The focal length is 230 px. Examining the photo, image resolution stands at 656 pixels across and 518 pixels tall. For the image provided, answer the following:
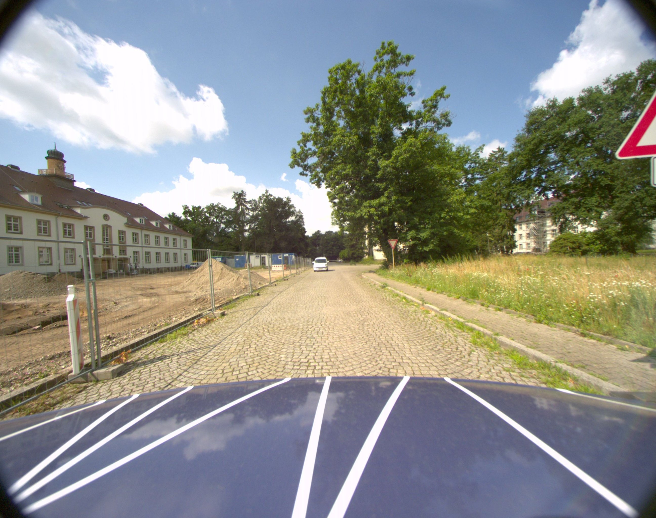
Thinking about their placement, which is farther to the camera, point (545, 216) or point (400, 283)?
point (545, 216)

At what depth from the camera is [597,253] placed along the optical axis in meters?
27.7

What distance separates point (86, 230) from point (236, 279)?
130ft

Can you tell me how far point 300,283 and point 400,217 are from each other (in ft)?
31.3

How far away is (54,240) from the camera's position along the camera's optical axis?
106 ft

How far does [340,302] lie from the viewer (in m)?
8.45

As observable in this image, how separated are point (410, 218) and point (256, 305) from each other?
14.3m

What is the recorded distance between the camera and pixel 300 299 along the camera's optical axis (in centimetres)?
953

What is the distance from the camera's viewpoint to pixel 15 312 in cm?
960

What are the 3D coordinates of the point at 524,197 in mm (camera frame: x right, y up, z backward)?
(31993, 10568, -37804)

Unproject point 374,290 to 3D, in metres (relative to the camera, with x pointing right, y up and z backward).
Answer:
(2.15, -1.40, -11.04)

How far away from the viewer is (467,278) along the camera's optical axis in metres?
8.15

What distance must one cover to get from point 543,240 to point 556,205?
51.2m

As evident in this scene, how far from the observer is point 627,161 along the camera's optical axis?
1727mm

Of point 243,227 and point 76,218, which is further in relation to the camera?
point 243,227

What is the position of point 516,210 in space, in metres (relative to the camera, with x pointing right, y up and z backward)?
(34.70, 9.50, -42.60)

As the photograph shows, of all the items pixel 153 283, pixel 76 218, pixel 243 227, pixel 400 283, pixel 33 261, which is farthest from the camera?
pixel 243 227

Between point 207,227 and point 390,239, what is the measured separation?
2921 inches

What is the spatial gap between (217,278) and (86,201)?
44267mm

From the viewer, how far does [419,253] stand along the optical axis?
20.2 meters

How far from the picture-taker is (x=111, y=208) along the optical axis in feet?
135

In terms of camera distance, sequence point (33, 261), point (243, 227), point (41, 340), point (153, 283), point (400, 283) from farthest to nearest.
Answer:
point (243, 227) > point (33, 261) > point (153, 283) > point (400, 283) > point (41, 340)

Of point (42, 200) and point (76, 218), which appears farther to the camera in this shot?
point (76, 218)
